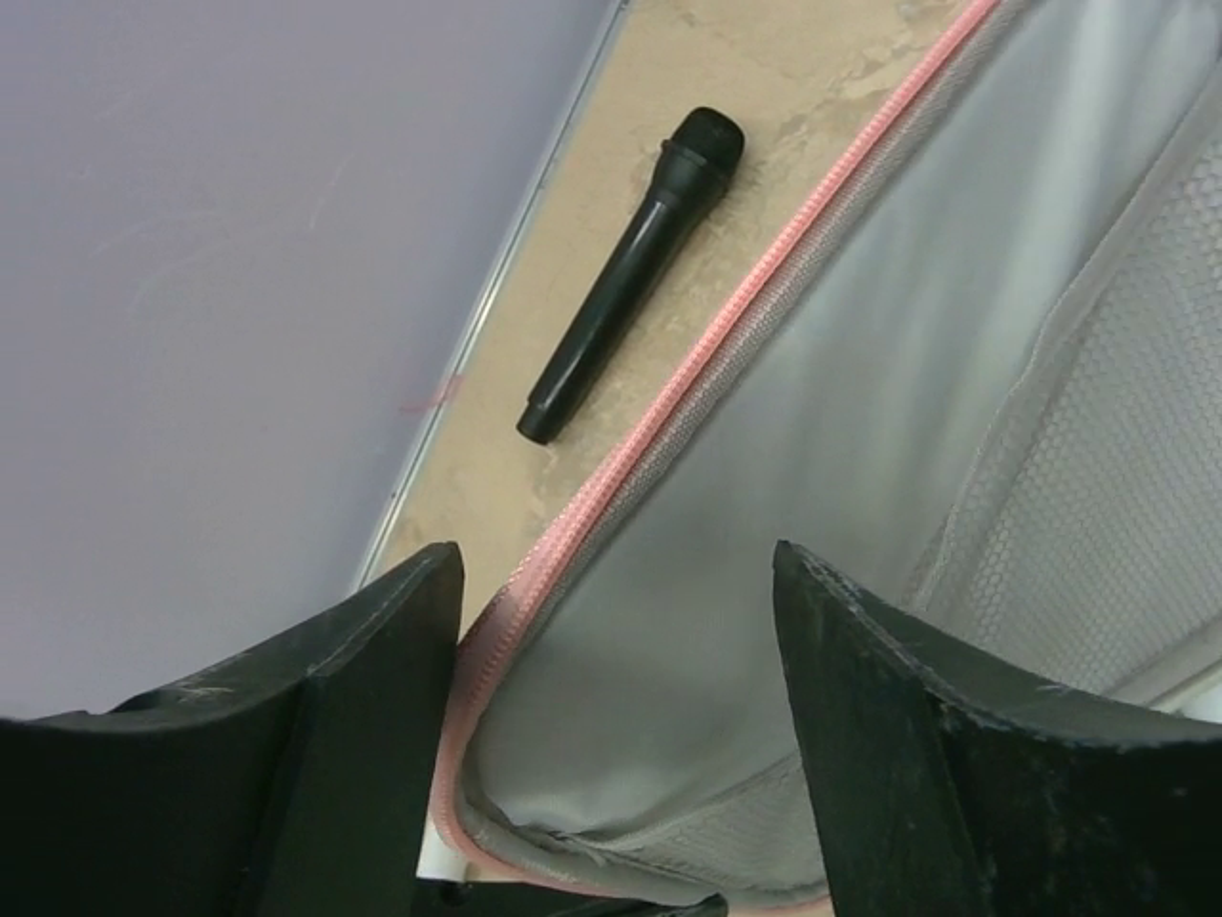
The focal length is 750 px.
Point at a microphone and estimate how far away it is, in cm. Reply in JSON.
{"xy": [701, 153], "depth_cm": 44.4}
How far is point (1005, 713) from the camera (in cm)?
6.5
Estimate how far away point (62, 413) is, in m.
0.435
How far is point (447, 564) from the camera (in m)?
0.135
